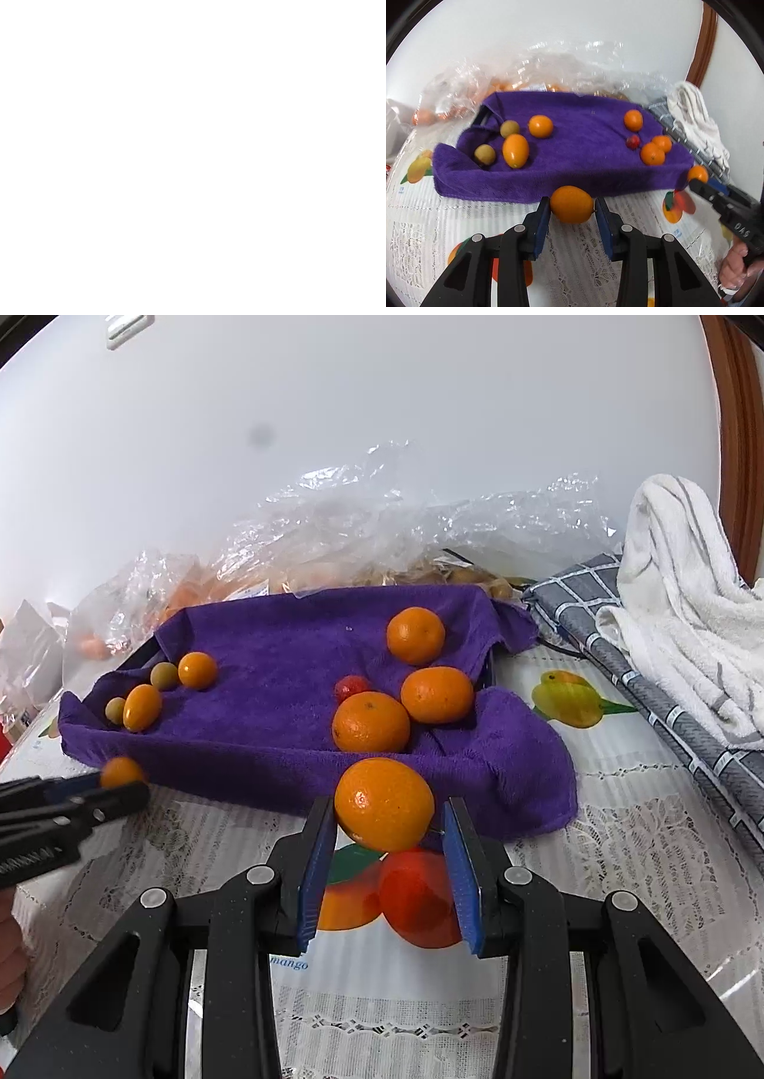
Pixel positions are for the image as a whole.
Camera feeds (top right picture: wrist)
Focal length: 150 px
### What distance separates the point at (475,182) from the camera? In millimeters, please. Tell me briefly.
The distance between the lens and the point at (475,182) is 107 mm.

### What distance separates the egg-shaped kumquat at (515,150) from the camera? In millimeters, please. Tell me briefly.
The distance between the lens and the egg-shaped kumquat at (515,150) is 146 mm.

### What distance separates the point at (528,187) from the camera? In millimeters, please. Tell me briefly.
The distance between the lens and the point at (528,187) is 122 mm.

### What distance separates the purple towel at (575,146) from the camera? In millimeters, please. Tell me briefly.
The distance between the lens and the purple towel at (575,146) is 202 mm.

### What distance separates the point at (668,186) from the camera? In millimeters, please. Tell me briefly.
The distance between the lens and the point at (668,186) is 180 mm.

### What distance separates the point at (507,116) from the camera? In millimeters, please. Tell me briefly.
The distance between the lens and the point at (507,116) is 231 mm.

